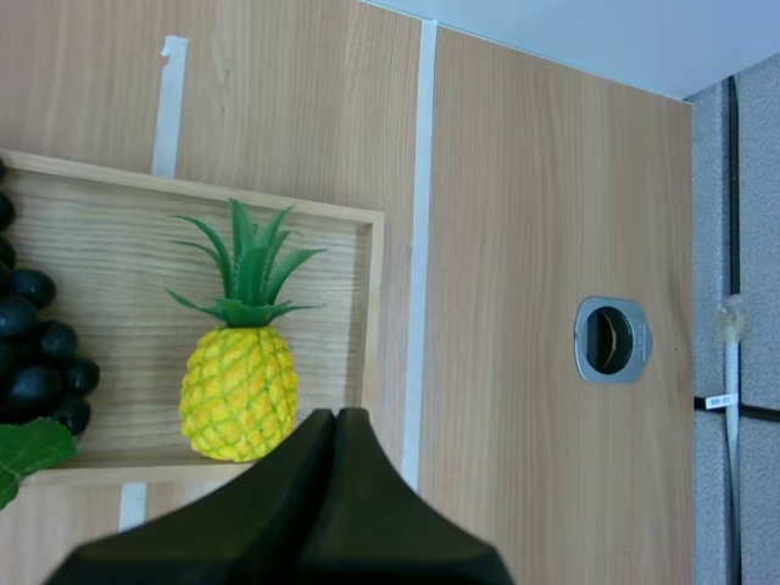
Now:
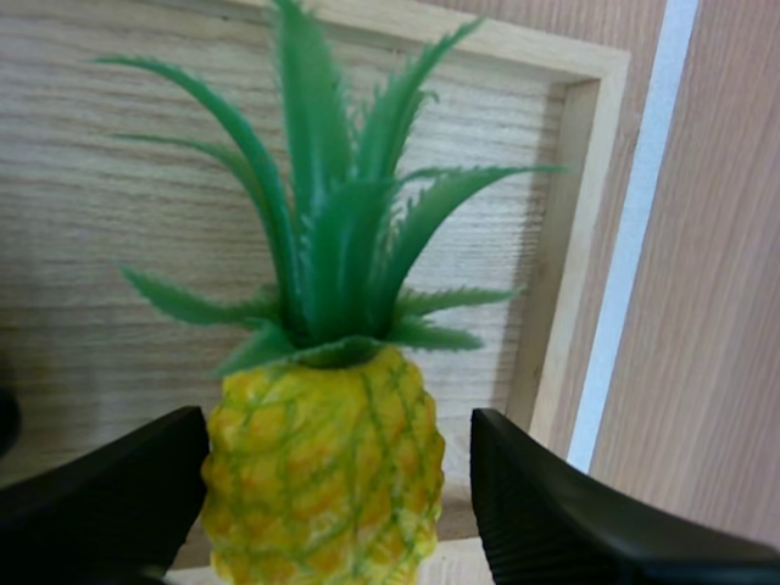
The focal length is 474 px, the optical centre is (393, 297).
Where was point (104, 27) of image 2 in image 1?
[160, 209]
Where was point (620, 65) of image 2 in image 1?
[380, 217]
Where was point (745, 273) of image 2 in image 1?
[492, 321]
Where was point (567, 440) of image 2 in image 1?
[401, 422]
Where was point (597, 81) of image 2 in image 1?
[371, 224]
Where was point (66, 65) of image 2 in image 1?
[143, 223]
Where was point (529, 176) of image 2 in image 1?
[351, 267]
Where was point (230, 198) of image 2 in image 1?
[207, 277]
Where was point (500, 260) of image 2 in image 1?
[341, 308]
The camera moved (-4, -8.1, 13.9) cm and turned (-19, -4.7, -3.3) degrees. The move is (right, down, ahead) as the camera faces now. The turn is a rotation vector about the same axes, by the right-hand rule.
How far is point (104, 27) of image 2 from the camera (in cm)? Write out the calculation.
Match in image 1: (160, 209)
Lens distortion: small
With the camera's turn undone = (160, 209) rotated by (19, 4.7, 3.3) degrees = (191, 22)
Parallax in x = 191 - 104 = 87 px
Pixels from centre = 191 - 393 = -202 px
Depth = (focal length * move right - pixels from centre * move ahead) / parallax = (474 * (-4) - (-202) * 13.9) / 87 = (-1896 - (-2807.8)) / 87 = 911.8 / 87 = 10.5 cm
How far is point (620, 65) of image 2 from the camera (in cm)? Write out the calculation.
Match in image 1: (380, 217)
Lens distortion: small
With the camera's turn undone = (380, 217) rotated by (19, 4.7, 3.3) degrees = (430, 39)
Parallax in x = 430 - 620 = -190 px
Pixels from centre = 430 - 393 = 37 px
Depth = (focal length * move right - pixels from centre * move ahead) / parallax = (474 * (-4) - 37 * 13.9) / (-190) = (-1896 - 514.3) / (-190) = -2410.3 / (-190) = 12.7 cm
